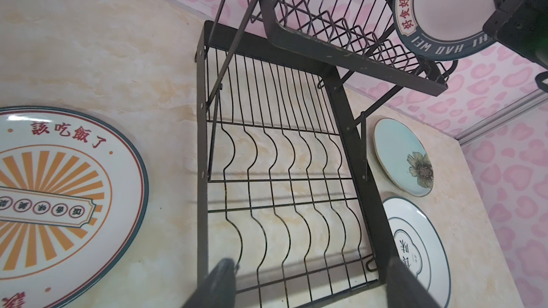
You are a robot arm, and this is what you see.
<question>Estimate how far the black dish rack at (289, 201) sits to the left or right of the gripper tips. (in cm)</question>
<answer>3.4 cm left.</answer>
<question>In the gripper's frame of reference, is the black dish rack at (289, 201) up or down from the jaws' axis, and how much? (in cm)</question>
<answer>19.6 cm down.</answer>
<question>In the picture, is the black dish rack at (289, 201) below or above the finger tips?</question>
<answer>Above.</answer>
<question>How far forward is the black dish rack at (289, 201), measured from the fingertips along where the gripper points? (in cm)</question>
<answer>25.3 cm.</answer>
